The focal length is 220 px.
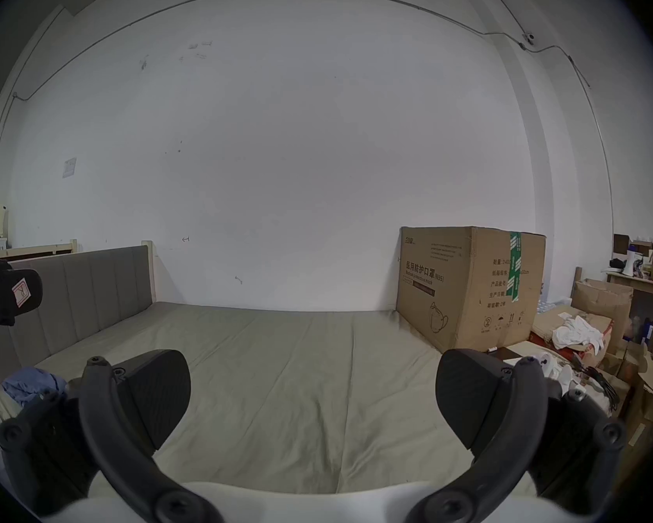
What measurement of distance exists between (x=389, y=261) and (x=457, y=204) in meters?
0.610

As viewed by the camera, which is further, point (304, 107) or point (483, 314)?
point (304, 107)

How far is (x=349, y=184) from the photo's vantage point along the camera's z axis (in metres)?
1.184

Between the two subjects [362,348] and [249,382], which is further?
[362,348]

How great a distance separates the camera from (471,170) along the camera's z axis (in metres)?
1.245

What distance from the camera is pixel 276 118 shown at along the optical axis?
108.2 centimetres

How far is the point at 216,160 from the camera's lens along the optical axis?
1078 mm

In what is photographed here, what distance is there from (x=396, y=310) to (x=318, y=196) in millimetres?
807

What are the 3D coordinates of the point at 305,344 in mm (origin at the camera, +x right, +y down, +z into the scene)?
(-81, 331, 849)

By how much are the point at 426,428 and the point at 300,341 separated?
581 millimetres

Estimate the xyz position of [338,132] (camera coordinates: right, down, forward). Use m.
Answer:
(0.079, -0.741, 1.133)

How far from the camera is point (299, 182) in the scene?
3.782ft

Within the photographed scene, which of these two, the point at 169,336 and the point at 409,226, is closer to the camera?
the point at 169,336

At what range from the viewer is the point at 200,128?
1032 mm

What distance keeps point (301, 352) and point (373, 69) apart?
5.525 feet

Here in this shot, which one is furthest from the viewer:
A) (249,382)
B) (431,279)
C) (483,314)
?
(431,279)

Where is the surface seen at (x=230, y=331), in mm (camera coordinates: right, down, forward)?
(-416, 316, 888)

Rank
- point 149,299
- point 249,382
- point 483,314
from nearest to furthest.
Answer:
point 249,382
point 483,314
point 149,299

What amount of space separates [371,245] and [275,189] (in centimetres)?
62.3

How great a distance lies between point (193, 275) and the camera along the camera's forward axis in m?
1.152

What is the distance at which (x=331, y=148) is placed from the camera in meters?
1.143

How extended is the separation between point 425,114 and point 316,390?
5.290 feet

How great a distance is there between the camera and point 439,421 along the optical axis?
42.4 cm
